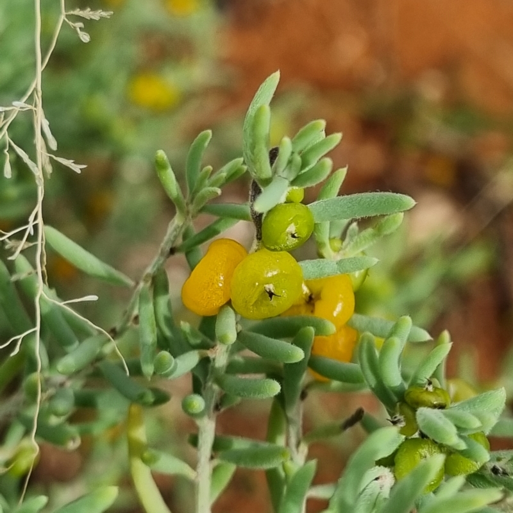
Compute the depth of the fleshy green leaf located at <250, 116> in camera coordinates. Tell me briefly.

9.5 cm from the camera.

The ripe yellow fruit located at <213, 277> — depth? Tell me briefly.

It's roughly 9.9 cm from the lens.

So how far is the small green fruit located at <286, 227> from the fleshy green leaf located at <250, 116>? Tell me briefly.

Just about 1.2 cm.

